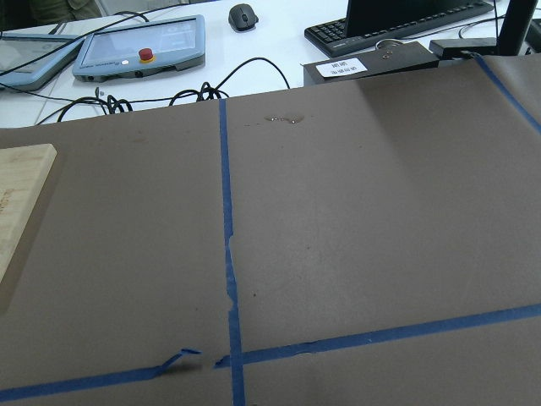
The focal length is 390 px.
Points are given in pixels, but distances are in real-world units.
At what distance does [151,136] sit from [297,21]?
0.623 m

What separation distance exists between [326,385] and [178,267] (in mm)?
181

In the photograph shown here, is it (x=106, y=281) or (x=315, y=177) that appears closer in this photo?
(x=106, y=281)

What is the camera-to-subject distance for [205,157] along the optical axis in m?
0.508

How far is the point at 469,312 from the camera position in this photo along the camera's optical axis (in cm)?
33.8

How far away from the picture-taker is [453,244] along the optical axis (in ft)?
1.271

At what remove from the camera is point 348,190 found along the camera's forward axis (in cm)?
44.8

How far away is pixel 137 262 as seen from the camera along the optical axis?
1.326ft

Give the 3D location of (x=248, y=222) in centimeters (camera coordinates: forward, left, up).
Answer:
(42.9, 2.6, -2.2)

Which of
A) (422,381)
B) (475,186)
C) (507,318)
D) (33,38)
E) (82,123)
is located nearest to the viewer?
(422,381)

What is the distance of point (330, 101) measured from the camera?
56.9 cm

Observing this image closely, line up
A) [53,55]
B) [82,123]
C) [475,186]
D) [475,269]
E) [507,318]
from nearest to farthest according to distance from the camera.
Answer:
1. [507,318]
2. [475,269]
3. [475,186]
4. [82,123]
5. [53,55]

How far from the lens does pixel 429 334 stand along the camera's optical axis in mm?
329

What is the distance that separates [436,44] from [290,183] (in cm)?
49.6

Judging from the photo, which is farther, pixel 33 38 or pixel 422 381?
pixel 33 38

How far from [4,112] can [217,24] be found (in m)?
0.542

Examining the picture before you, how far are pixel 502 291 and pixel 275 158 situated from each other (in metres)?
0.283

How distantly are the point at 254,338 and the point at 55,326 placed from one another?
0.612ft

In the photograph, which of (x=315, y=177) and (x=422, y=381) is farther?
(x=315, y=177)

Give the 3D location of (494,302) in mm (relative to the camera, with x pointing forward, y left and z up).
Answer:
(343, -196, -89)

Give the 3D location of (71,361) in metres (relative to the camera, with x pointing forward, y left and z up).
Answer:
(0.338, 0.173, -0.139)

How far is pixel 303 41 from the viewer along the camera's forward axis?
92.1 centimetres

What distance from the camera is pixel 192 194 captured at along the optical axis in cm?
46.4
